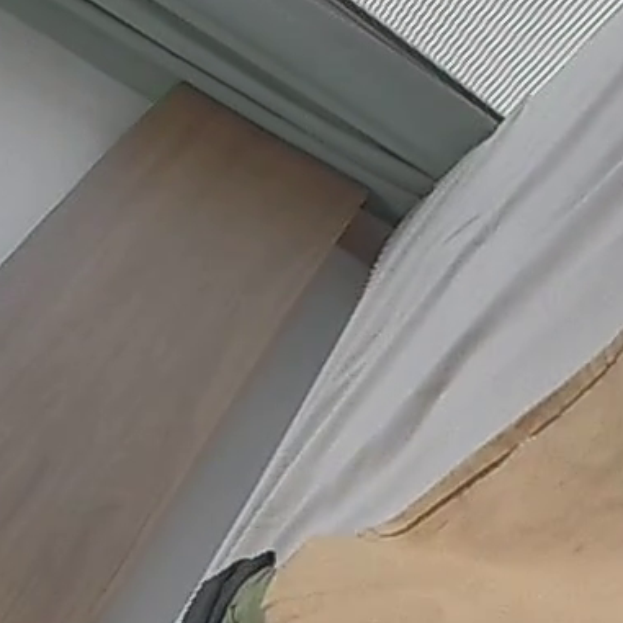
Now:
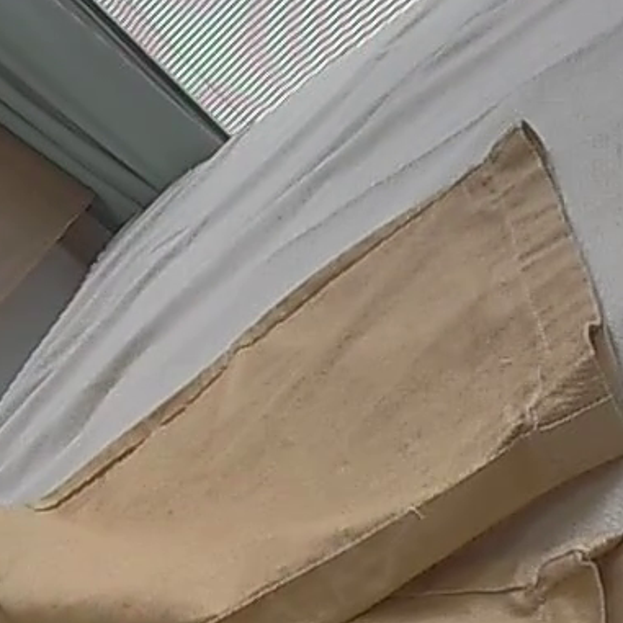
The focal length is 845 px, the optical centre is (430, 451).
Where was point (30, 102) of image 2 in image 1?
[293, 105]
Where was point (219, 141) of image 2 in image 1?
[495, 120]
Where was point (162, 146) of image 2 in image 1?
[434, 132]
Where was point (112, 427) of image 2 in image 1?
[457, 438]
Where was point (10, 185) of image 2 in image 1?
[283, 190]
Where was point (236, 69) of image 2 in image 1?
[494, 49]
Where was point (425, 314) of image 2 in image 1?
out of view
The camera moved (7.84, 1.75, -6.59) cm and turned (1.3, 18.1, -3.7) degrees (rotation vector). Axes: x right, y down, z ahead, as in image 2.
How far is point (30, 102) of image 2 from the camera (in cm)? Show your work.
Same point in image 1: (293, 105)
Lens distortion: too large to triangulate
Estimated depth: about 128.0 cm
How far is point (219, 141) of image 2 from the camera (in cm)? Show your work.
Same point in image 1: (495, 120)
Lens distortion: too large to triangulate
Estimated depth: about 135.4 cm
